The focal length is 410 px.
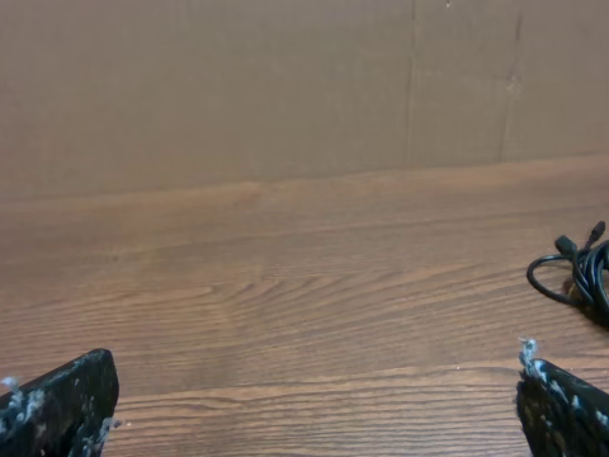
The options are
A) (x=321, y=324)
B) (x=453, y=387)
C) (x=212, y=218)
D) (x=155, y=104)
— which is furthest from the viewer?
(x=155, y=104)

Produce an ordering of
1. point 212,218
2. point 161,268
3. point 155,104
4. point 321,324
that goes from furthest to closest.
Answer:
point 155,104 > point 212,218 > point 161,268 > point 321,324

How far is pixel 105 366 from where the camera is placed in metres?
0.093

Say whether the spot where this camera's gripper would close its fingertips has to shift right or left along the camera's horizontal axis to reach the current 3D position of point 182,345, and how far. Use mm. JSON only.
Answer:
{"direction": "left", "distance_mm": 103}

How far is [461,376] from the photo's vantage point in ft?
0.943

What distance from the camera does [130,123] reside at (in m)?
0.581

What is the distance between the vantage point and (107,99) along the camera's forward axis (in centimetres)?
56.5

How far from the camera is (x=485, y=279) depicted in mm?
376

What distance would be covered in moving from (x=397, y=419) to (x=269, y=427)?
8.4cm

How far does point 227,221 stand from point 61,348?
22.8cm

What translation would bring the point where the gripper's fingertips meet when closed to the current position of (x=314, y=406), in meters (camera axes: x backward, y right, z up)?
(-0.184, 0.003, -0.087)

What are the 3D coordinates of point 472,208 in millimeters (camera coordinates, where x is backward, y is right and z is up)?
(-492, 205, 24)

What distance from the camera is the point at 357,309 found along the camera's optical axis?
0.358m

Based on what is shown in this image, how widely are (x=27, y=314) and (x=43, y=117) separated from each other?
309 millimetres

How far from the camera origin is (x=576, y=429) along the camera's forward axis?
7.3 cm

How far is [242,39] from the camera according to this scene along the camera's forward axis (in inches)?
20.97

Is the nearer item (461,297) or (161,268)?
(461,297)

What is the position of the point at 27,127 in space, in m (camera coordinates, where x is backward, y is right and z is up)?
(-0.581, -0.381, 0.139)

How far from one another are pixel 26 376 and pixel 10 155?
15.88 inches

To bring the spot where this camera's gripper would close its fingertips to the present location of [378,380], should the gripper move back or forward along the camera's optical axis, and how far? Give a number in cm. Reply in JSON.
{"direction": "forward", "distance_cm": 19.7}

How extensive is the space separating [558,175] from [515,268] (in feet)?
0.816

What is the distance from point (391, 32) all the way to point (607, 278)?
1.256 ft

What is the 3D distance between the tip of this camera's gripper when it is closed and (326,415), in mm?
198

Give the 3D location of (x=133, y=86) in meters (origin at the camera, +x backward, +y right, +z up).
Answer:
(-0.558, -0.226, 0.188)

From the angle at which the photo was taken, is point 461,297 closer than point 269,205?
Yes

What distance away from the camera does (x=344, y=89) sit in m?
0.564
